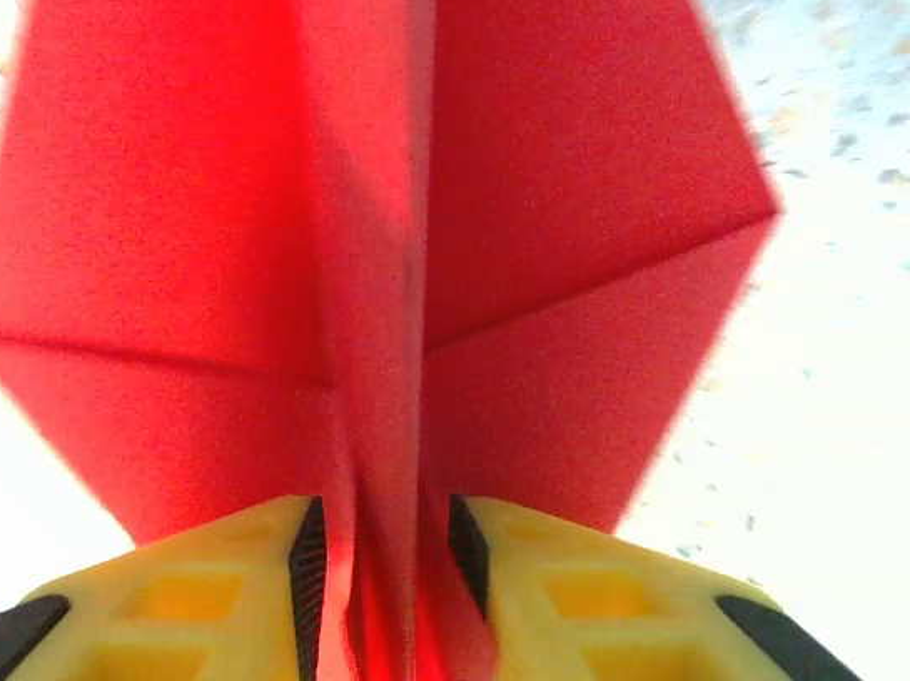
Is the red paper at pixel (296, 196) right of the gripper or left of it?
left
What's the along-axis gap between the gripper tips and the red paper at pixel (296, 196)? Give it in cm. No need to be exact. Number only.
3
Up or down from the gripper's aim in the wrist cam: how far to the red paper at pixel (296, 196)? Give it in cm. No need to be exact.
up: 4
